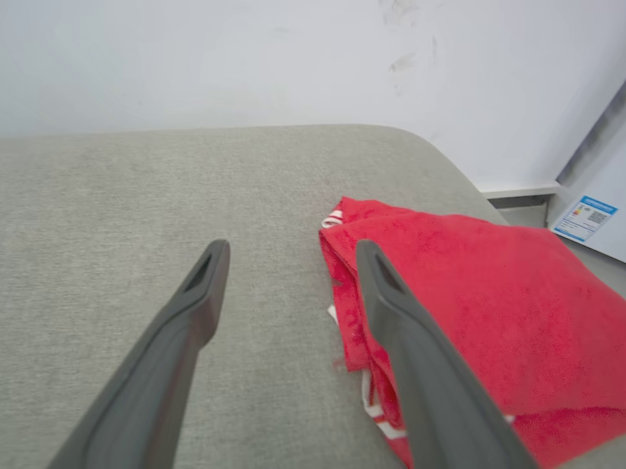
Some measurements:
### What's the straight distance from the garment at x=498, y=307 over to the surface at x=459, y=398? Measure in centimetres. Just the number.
15.5

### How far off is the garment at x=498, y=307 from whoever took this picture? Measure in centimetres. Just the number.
19.6

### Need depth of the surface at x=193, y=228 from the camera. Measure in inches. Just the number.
9.4

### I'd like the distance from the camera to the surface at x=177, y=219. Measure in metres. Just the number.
0.244

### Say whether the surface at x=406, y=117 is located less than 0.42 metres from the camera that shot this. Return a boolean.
false

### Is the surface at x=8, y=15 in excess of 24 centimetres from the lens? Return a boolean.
true

